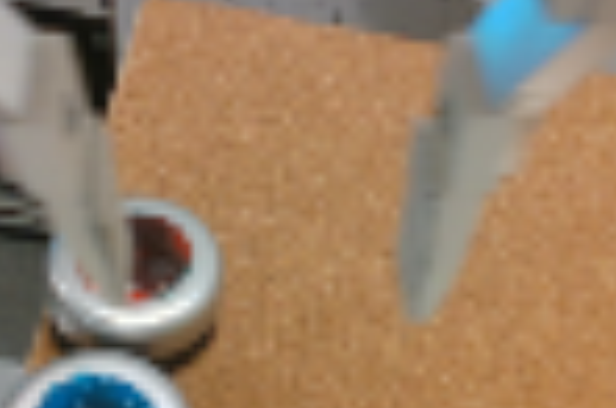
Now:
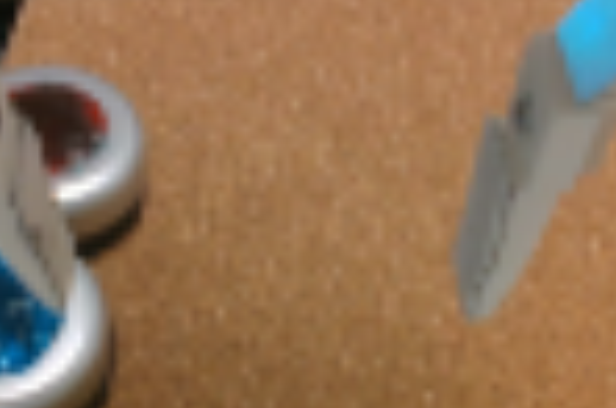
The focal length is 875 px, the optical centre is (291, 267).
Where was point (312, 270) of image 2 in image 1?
[371, 388]
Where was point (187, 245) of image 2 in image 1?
[255, 362]
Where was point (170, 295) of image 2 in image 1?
out of view
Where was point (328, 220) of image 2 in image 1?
[385, 339]
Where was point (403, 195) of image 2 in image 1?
[453, 316]
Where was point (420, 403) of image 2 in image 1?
out of view
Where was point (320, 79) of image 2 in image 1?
[373, 204]
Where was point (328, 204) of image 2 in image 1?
[384, 323]
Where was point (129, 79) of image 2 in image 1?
[198, 202]
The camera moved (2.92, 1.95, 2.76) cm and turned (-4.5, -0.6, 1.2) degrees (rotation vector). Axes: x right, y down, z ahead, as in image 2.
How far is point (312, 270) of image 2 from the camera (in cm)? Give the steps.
In image 1: (371, 388)
Lens distortion: small
Corrected for the turn = (371, 388) rotated by (4.5, 0.6, -1.2) degrees = (381, 317)
Disparity in x = 381 - 312 = 69 px
Pixels from centre = 381 - 291 = 90 px
Depth = (focal length * move right - pixels from centre * move ahead) / disparity = (875 * 2.92 - 90 * 2.76) / 69 = (2555 - 248.4) / 69 = 2306.6 / 69 = 33.4 cm
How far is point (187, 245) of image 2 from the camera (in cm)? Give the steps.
In image 1: (255, 362)
Lens distortion: small
Corrected for the turn = (255, 362) rotated by (4.5, 0.6, -1.2) degrees = (266, 294)
Disparity in x = 266 - 187 = 79 px
Pixels from centre = 266 - 291 = -25 px
Depth = (focal length * move right - pixels from centre * move ahead) / disparity = (875 * 2.92 - (-25) * 2.76) / 79 = (2555 - (-69)) / 79 = 2624 / 79 = 33.2 cm
